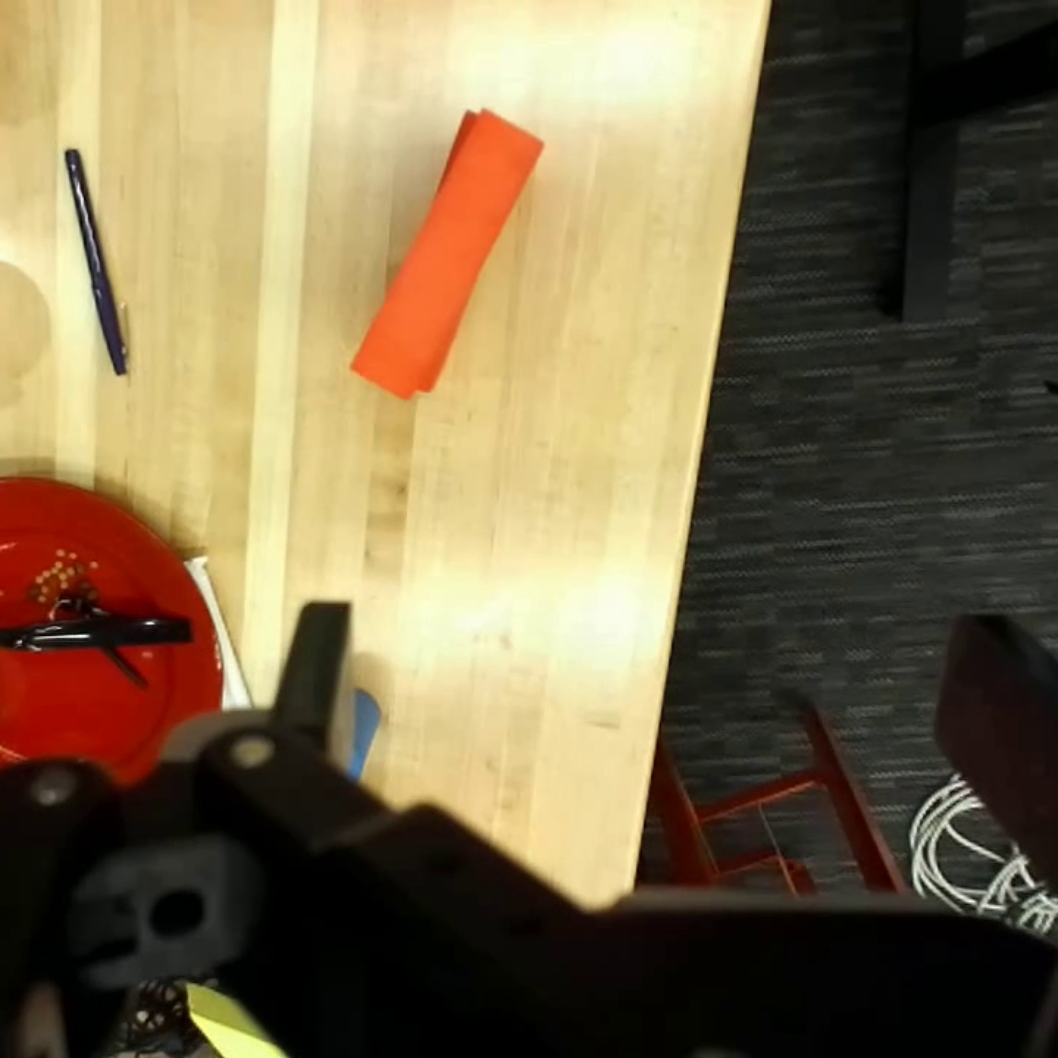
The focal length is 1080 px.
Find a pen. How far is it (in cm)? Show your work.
Pixel: (72, 156)
Edge pixels: (69, 150), (122, 375)
Size in pixels = √((122 - 69)² + (375 - 150)²) = 231 px
Actual size ≈ 14.0 cm
Distance from the camera = focal length · actual size / size in pixels = 1080 · 14.0 / 231 = 65.5 cm
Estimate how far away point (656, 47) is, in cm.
62.9
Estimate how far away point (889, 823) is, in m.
1.821
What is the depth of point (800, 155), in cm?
158.1
